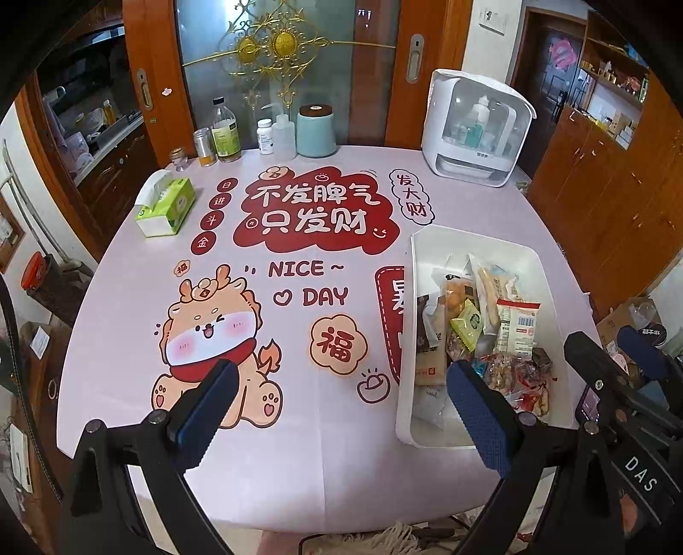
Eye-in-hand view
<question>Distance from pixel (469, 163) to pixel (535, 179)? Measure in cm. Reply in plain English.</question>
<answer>About 189.3 cm apart.</answer>
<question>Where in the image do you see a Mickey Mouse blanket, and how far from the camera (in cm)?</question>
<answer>I can't answer that: there isn't a Mickey Mouse blanket in the photo.</answer>
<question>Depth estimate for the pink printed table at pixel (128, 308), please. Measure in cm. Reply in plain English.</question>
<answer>Depth: 37.7 cm.</answer>
